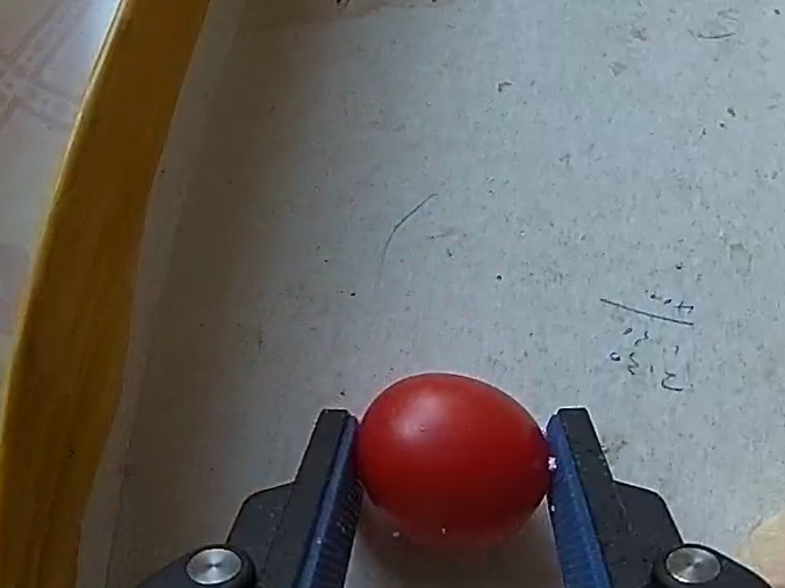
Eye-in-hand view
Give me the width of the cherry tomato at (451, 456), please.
The physical width of the cherry tomato at (451, 456) comes out to 3.1 cm.
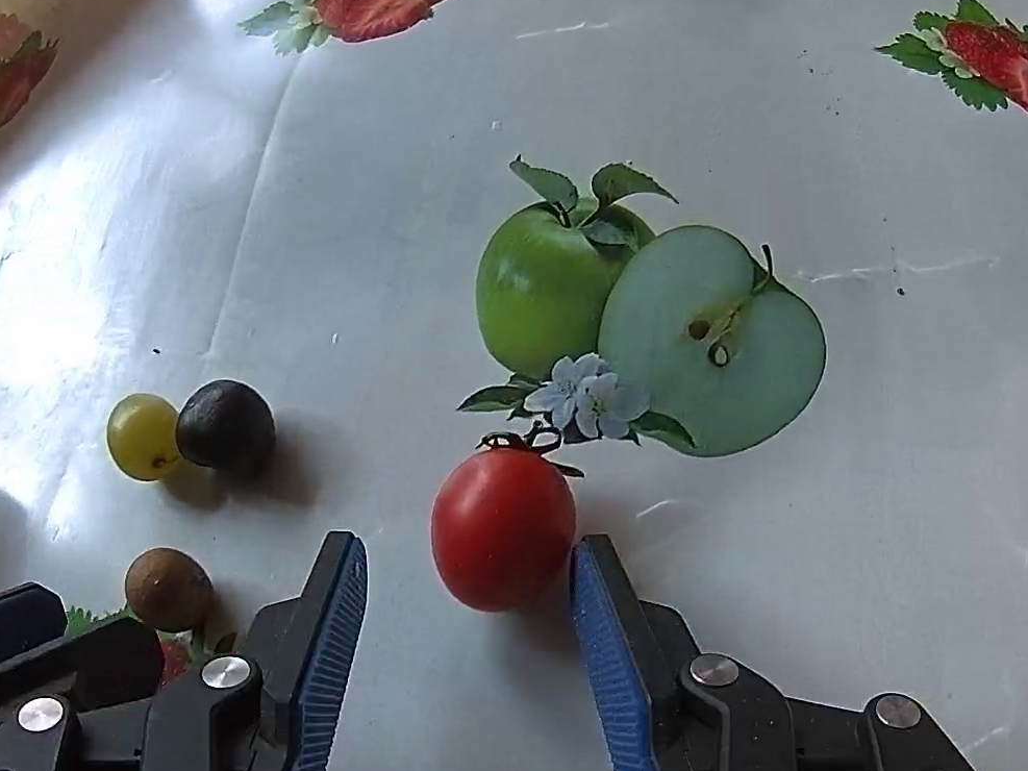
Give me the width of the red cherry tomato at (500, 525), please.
The physical width of the red cherry tomato at (500, 525) comes out to 2.9 cm.
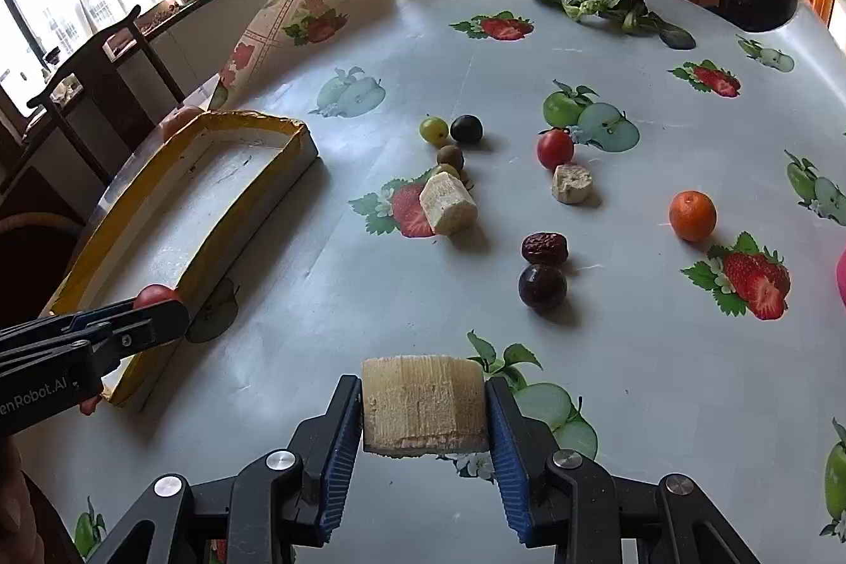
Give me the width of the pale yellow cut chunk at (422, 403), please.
The physical width of the pale yellow cut chunk at (422, 403) comes out to 3.3 cm.
